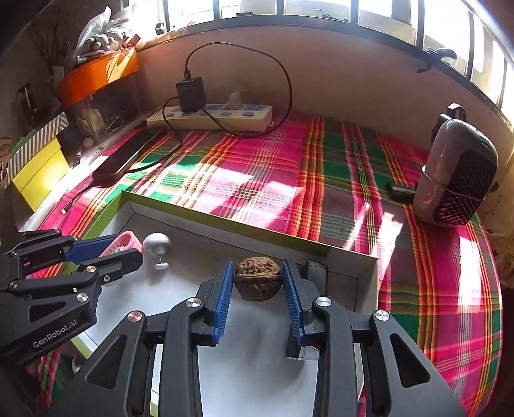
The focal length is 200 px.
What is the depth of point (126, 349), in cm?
4.5
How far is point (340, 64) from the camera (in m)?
0.266
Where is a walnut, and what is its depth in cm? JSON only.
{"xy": [257, 282], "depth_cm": 11.2}
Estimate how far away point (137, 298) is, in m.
0.136
